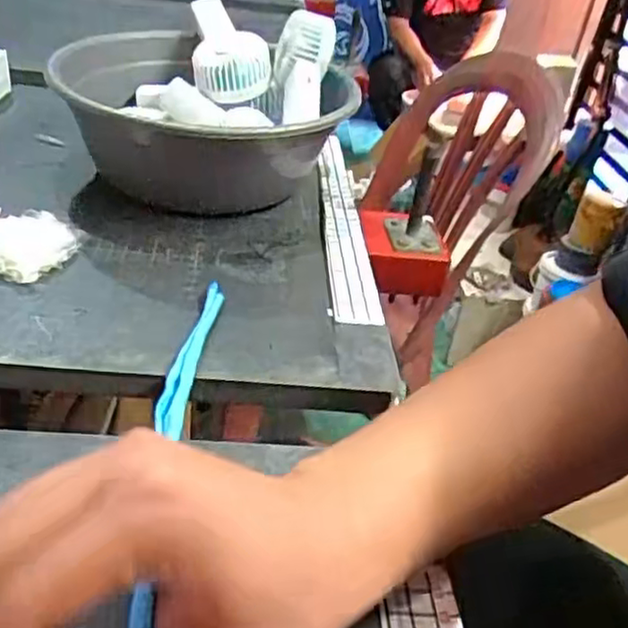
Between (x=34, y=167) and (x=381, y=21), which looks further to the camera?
(x=381, y=21)

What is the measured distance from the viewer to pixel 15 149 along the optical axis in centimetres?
57.5

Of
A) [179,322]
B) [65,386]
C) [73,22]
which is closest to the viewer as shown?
[65,386]

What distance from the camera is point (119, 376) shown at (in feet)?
1.22

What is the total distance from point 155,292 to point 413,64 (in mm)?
2020

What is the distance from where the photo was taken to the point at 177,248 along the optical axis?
480mm

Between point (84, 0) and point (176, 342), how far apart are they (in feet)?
3.11

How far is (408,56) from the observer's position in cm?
226.9

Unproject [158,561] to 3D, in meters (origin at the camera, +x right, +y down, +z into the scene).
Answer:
(-0.043, 0.068, 0.191)

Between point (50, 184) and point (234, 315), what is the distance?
22.0cm

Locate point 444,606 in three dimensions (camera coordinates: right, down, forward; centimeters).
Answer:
(5.3, 11.8, 29.0)

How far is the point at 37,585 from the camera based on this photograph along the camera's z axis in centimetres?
18.3

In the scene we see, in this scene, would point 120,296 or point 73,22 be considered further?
point 73,22

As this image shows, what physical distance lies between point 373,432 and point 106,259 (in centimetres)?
23.7

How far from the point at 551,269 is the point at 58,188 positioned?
120.2 centimetres

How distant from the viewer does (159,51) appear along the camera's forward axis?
61.3 cm

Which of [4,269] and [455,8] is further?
[455,8]

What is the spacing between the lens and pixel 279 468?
340 mm

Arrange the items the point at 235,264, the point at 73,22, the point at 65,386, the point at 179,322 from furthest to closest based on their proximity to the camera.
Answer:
the point at 73,22, the point at 235,264, the point at 179,322, the point at 65,386

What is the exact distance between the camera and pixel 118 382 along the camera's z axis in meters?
0.37

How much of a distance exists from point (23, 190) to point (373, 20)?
2.35 meters

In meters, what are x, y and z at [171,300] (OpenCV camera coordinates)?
(-0.091, -0.009, 0.432)

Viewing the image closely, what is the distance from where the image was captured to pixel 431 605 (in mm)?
289
